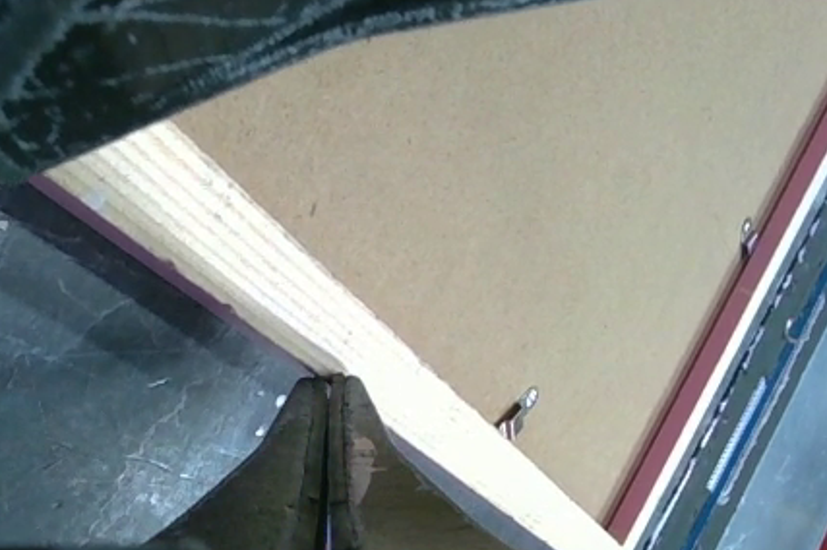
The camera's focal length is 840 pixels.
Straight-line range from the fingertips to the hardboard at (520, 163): 8 cm.
